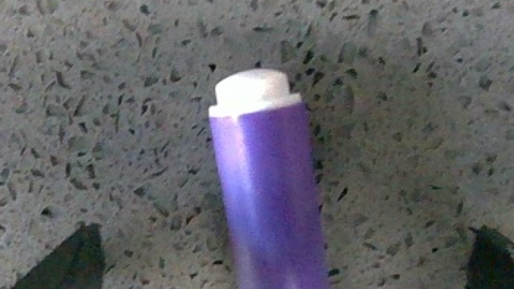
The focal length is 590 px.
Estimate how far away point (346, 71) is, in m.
0.101
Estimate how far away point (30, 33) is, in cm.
10.1
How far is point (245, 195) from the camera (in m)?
0.092
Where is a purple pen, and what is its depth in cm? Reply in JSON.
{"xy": [258, 118], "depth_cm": 9.0}
